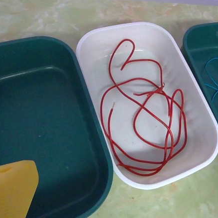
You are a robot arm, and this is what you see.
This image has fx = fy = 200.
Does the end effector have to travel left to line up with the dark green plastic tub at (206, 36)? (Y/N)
N

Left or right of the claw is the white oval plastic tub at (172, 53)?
right

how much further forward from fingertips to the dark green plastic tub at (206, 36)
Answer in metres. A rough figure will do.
0.33 metres

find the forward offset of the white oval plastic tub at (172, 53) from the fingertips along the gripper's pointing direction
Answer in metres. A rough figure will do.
0.26 metres

